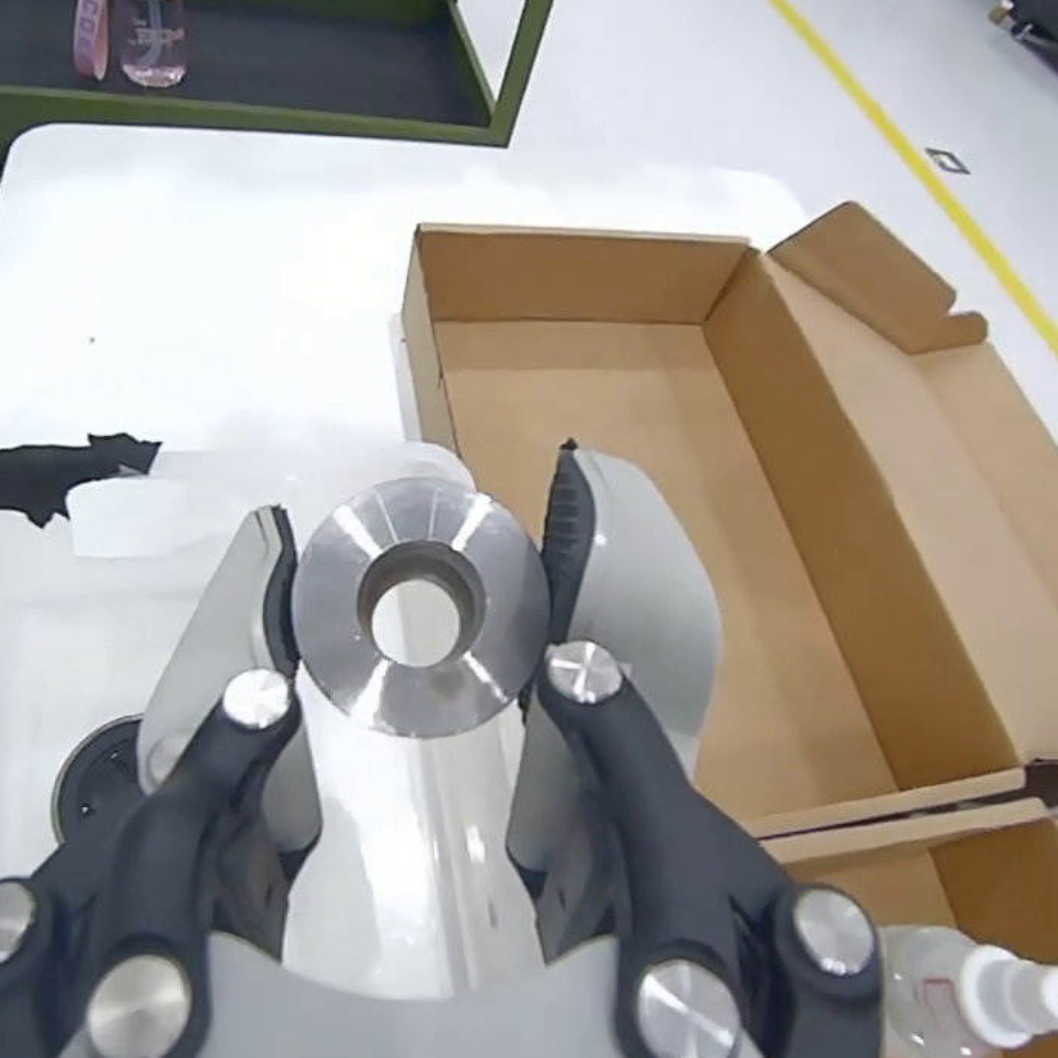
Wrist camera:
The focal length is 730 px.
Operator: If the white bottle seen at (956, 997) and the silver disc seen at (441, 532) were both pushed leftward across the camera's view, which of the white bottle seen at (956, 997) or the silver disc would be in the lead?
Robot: the silver disc
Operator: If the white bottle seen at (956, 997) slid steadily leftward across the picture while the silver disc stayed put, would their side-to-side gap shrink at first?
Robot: yes
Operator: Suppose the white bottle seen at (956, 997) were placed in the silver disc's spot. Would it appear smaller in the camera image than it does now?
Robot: no
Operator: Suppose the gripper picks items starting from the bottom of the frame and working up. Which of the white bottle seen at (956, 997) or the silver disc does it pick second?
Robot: the silver disc
